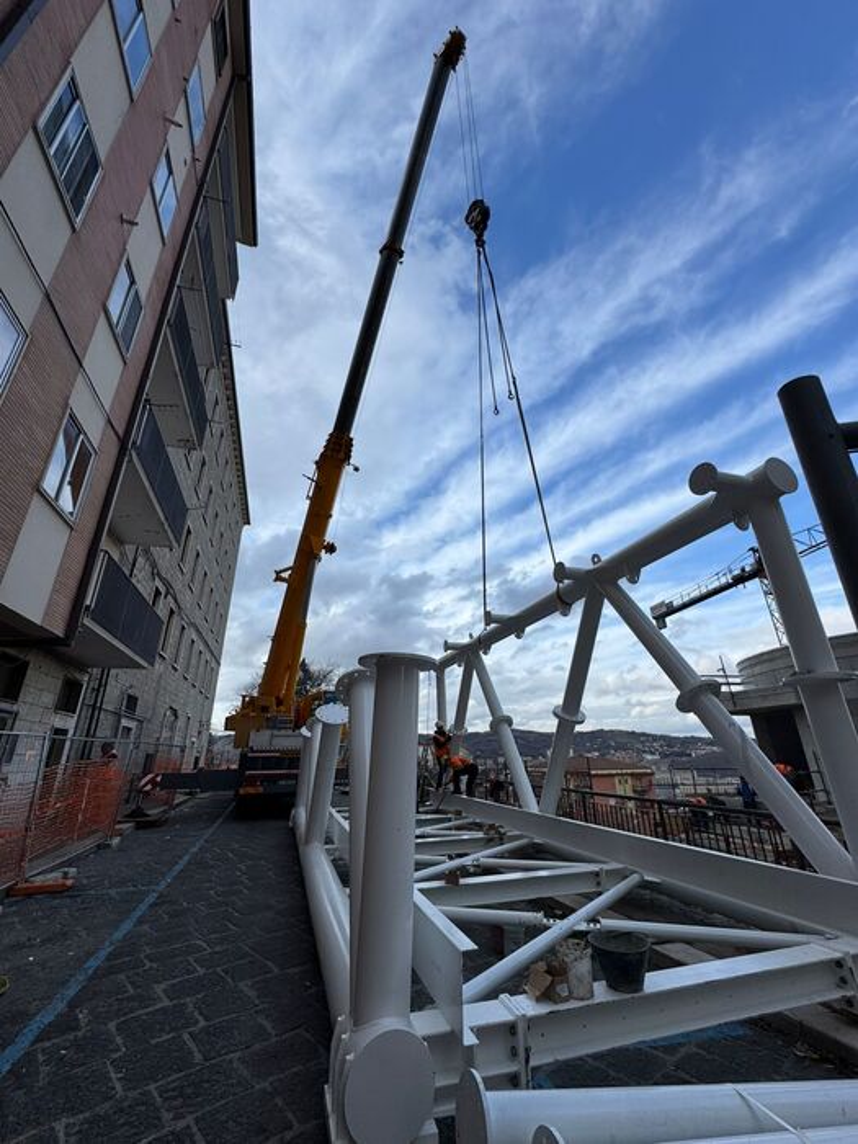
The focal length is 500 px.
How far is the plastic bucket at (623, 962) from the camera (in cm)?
217.4
